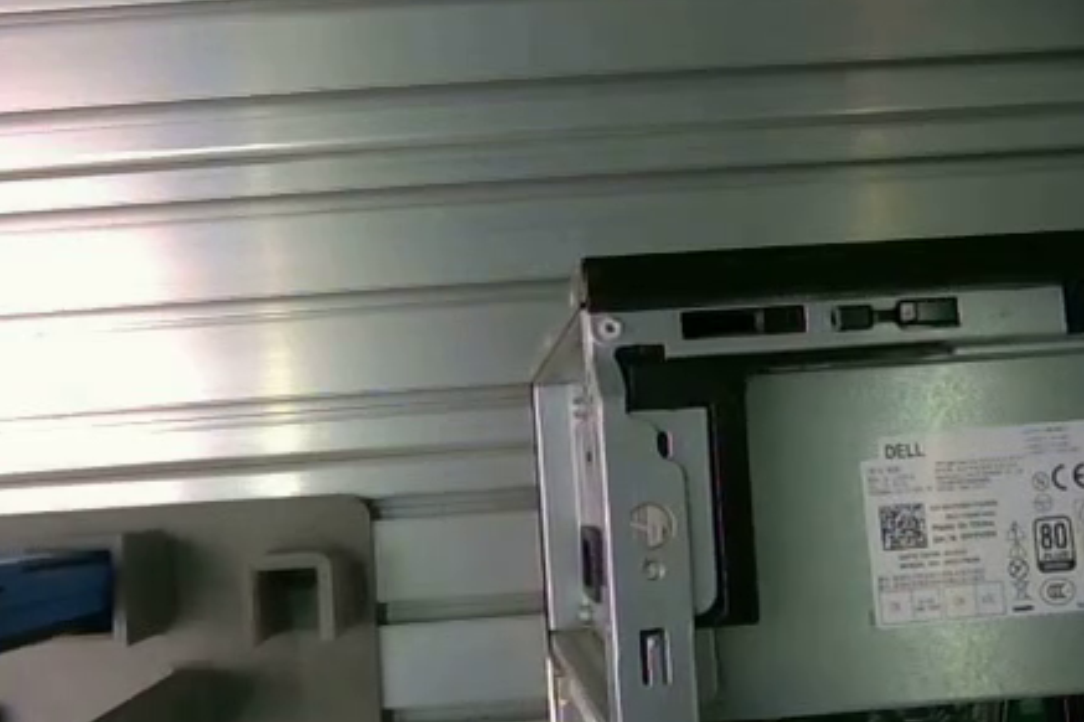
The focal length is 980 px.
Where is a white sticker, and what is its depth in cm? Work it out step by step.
Location: (1043, 519)
Opposite edges: (1028, 424), (1044, 614)
Size in pixels = sqrt((1044 - 1028)^2 + (614 - 424)^2) = 191 px
Physical size ≈ 4.3 cm
Depth = focal length * physical size / size in pixels = 980 * 4.3 / 191 = 22.1 cm
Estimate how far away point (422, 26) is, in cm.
38.4
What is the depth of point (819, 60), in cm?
38.6
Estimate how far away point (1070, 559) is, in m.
0.218
